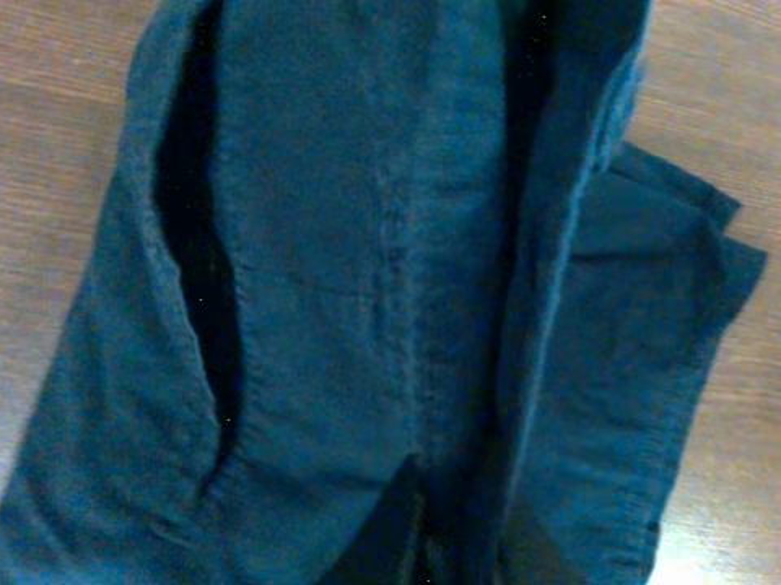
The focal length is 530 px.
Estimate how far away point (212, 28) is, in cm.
23.8
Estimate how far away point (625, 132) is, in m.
0.279
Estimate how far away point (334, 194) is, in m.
0.248
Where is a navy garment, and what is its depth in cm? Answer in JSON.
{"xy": [366, 153], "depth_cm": 24.9}
